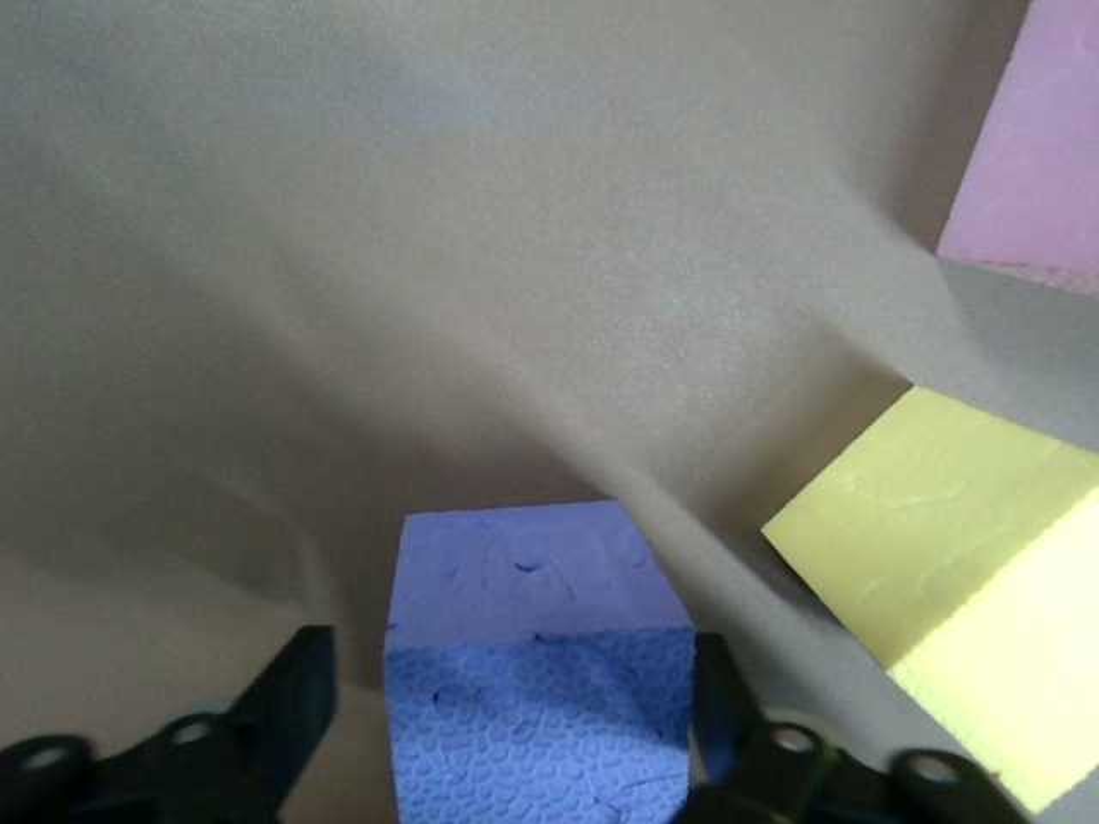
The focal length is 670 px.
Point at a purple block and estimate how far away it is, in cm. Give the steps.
Location: (540, 639)
Edges: (385, 662), (691, 662)
Size in the image = 691 - 385 = 306 px
True size ≈ 5.6 cm
Depth = focal length · true size / size in the image = 670 · 5.6 / 306 = 12.3 cm
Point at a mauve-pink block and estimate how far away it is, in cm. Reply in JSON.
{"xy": [1024, 215], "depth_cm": 14.7}
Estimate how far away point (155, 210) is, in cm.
14.9
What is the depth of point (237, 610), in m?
0.179
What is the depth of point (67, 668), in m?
0.178
